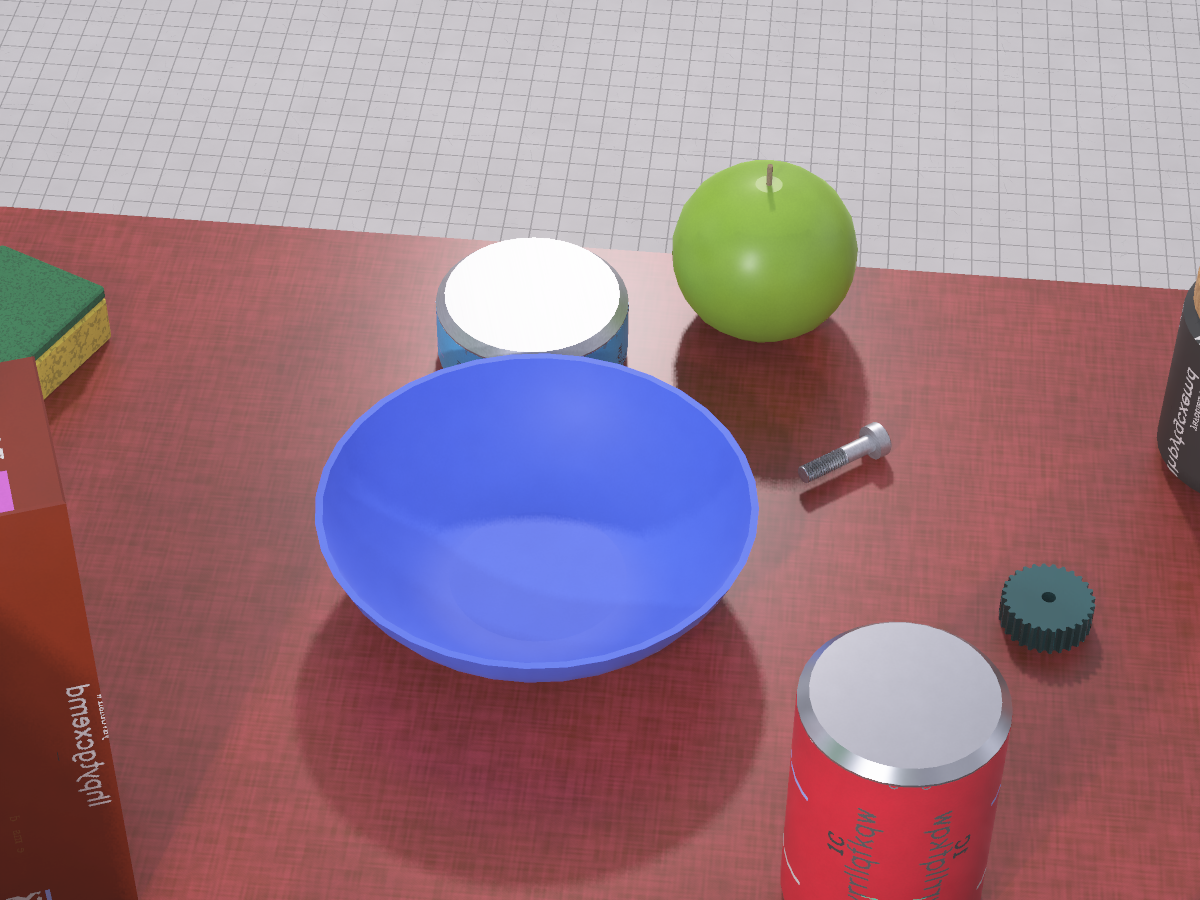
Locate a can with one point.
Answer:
[532, 304]

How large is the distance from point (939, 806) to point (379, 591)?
0.273m

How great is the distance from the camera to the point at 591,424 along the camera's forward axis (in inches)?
45.12

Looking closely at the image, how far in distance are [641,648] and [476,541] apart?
12.5cm

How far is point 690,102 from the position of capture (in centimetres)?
280.6

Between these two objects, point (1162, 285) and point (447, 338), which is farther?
point (1162, 285)

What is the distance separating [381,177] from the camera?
2.712 m

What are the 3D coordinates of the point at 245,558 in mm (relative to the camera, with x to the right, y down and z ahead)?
(-147, 45, 1121)

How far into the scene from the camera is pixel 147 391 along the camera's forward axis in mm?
1194

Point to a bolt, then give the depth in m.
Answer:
(850, 452), 1.154 m

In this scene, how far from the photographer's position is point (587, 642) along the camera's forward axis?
1.083m

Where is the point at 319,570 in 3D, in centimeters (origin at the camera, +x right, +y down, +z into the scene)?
(-11.6, 5.0, 111.7)

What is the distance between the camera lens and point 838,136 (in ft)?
9.076

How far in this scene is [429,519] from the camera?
44.37 inches

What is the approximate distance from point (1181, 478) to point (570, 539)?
0.858 feet

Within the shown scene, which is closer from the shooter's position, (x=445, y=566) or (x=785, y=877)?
(x=785, y=877)

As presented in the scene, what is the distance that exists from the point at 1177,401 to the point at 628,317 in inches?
9.50

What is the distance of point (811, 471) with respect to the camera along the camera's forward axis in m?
1.147

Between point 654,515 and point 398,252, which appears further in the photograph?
point 398,252
